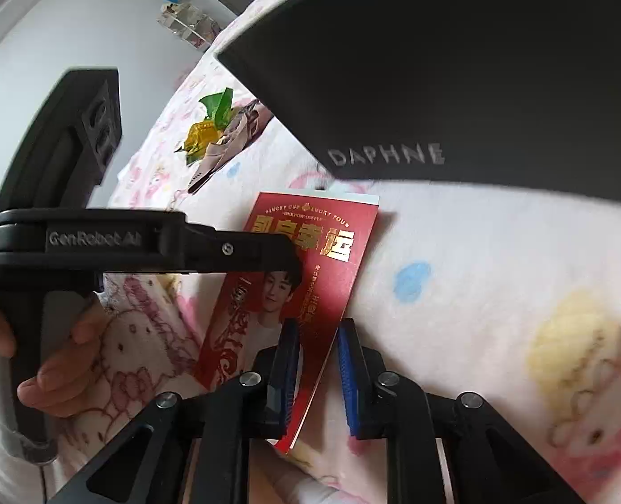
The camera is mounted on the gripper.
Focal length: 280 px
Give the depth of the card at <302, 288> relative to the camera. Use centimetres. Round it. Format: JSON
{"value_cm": 13}
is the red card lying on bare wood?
No, on patterned fabric
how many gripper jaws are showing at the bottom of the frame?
There are two gripper jaws.
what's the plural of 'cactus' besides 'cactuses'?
The other common plural is 'cacti'.
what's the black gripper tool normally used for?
Grabbing and holding objects
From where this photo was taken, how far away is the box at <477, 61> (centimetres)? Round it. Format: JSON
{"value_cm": 5}
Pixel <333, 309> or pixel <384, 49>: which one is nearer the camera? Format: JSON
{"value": "pixel <384, 49>"}
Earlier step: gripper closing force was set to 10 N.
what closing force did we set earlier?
The closing force was set to 10 N.
